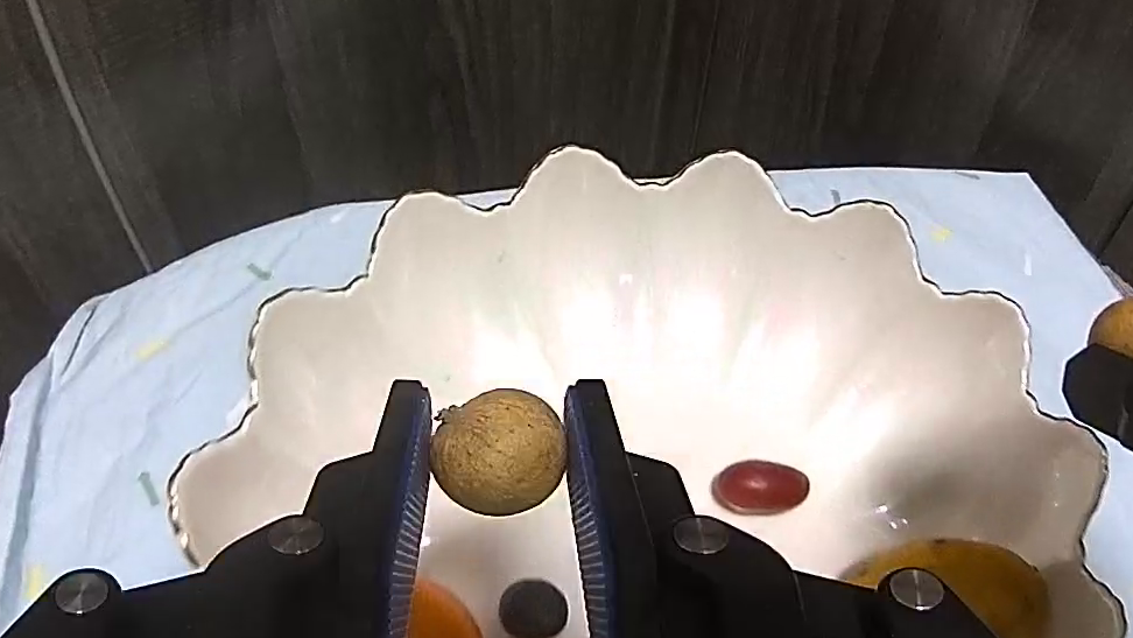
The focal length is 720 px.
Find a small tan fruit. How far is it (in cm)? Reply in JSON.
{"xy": [497, 454], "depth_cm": 10.5}
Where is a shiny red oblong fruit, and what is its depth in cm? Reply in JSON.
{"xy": [760, 485], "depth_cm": 21.4}
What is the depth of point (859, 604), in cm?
6.6
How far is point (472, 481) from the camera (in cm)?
10.5
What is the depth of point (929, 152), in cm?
42.4
